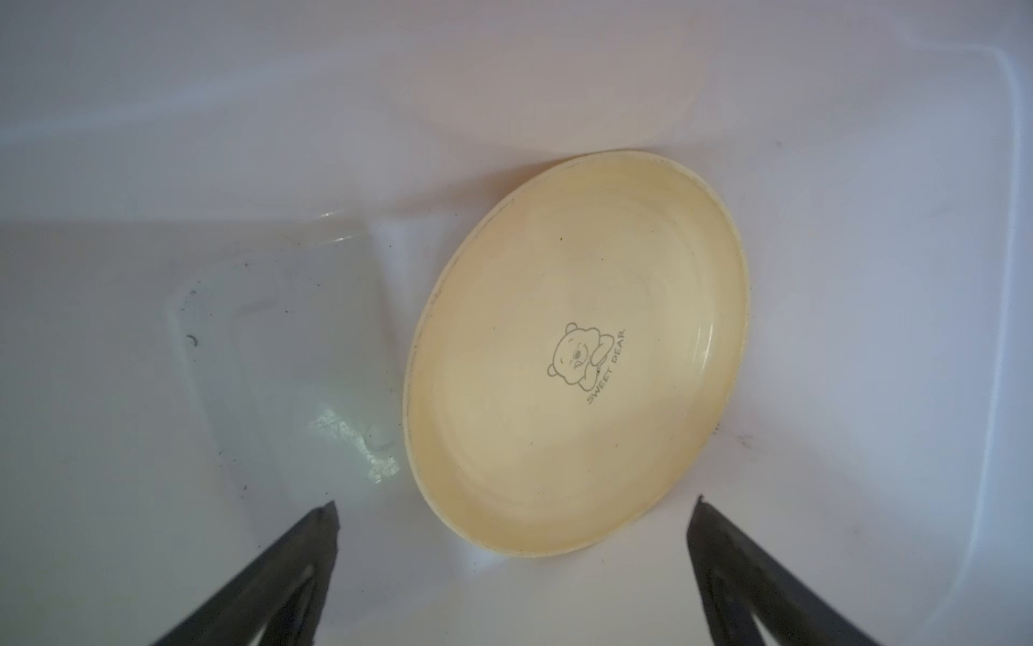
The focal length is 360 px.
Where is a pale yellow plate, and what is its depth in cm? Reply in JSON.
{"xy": [579, 342], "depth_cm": 19.4}
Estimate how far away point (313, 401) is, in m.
0.173
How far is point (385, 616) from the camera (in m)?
0.202
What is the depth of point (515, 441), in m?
0.192
